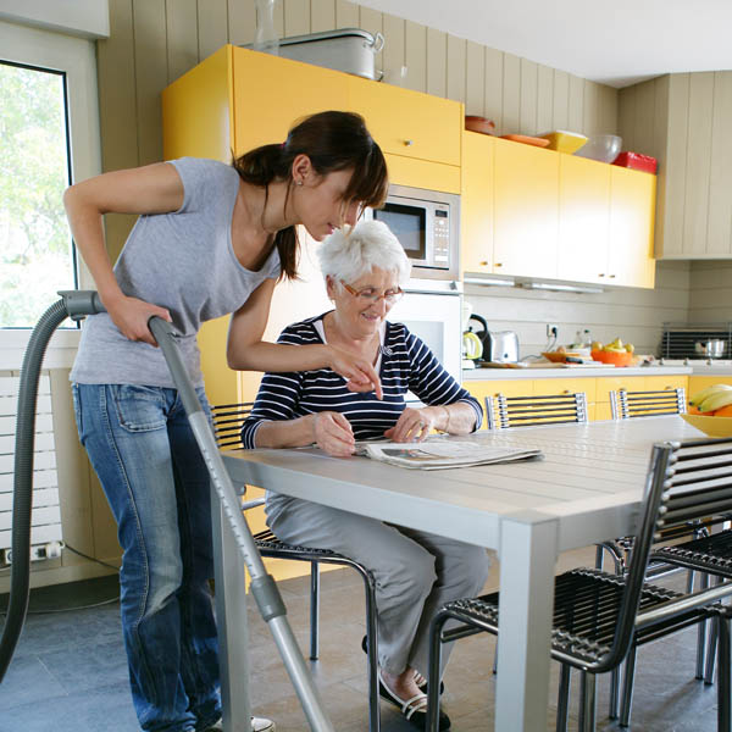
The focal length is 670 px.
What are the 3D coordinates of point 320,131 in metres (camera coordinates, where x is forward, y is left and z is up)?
(1.33, 0.09, 0.47)

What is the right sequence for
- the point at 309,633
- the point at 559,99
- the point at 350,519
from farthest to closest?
the point at 559,99 → the point at 309,633 → the point at 350,519

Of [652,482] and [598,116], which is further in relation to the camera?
[598,116]

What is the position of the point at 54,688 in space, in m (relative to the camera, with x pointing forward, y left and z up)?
(1.81, 0.84, -0.87)

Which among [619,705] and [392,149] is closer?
[619,705]

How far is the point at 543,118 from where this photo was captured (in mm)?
4211

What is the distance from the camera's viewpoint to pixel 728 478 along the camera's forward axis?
3.56 ft

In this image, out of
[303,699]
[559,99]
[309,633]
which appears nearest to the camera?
[303,699]

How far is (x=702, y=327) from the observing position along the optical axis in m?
4.89

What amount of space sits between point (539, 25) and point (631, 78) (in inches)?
44.9

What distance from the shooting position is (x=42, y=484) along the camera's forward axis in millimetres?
2506

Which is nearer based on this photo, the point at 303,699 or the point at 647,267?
the point at 303,699

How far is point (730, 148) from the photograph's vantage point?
170 inches

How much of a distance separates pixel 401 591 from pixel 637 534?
0.60 m

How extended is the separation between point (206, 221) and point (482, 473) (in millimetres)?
722

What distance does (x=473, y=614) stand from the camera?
44.0 inches

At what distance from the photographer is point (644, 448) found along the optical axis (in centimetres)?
147

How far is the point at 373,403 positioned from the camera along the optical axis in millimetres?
1649

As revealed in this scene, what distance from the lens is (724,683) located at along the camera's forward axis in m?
1.25

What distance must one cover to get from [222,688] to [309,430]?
56 cm

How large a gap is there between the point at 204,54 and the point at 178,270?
1997 mm

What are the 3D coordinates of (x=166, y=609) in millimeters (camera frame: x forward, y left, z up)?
(1355, 405, -494)

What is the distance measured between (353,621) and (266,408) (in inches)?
39.9
